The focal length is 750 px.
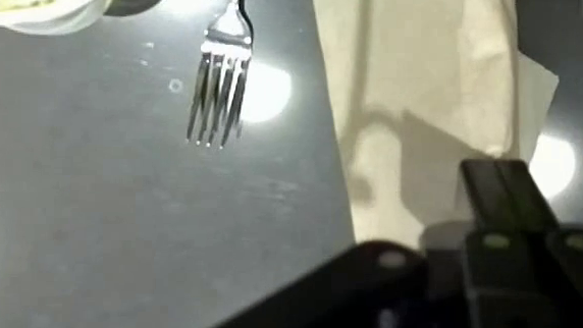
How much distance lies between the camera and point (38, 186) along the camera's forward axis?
42.5 cm

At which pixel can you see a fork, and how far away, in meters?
(229,39), 0.386 meters

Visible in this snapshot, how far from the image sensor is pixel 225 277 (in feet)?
1.411

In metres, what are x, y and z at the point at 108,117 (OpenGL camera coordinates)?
(-0.096, 0.025, -0.408)

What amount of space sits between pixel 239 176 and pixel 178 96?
0.054 m

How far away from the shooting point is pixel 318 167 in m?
0.404

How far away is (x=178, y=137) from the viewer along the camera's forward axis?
407 millimetres

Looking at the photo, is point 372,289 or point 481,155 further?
point 481,155

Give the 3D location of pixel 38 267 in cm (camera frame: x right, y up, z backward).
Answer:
(-14.1, -5.8, -44.0)

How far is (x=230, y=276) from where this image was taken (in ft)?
1.409

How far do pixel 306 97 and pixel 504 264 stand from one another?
280 millimetres

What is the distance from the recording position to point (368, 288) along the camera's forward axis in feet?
0.367

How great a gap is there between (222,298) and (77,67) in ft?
0.492

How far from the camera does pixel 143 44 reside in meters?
0.393

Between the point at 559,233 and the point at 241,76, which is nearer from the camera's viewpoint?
the point at 559,233

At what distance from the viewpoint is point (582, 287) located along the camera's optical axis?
0.365 feet

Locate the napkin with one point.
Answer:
(414, 1)

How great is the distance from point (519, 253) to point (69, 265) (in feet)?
1.171

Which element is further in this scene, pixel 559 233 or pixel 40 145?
pixel 40 145
